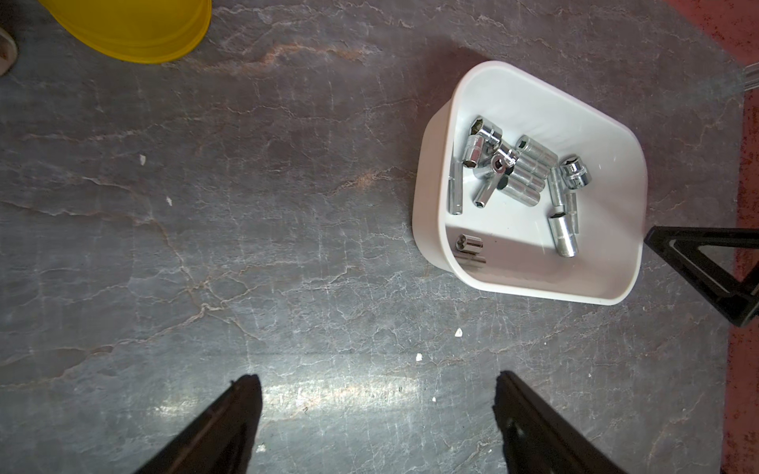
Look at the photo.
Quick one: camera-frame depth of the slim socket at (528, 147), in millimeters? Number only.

286

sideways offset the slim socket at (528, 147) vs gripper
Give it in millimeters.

162 right

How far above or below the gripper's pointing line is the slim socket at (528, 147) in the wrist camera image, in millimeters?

38 up

